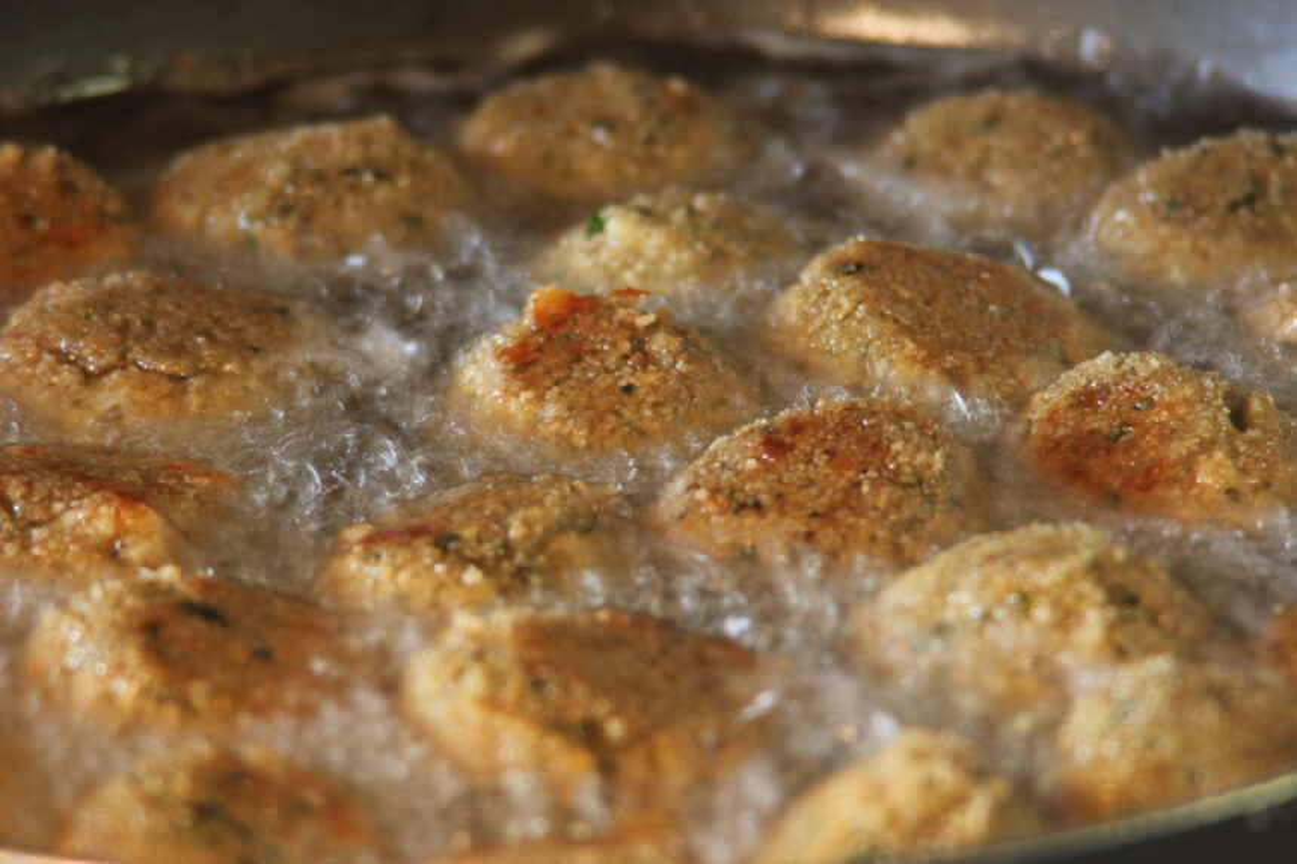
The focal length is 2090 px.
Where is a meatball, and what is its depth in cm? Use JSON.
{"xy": [585, 703], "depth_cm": 24.6}
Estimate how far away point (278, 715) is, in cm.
25.2
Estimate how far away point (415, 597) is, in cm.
26.7
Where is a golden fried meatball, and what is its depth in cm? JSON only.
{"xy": [1027, 614], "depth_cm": 25.5}
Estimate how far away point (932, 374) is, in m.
0.306
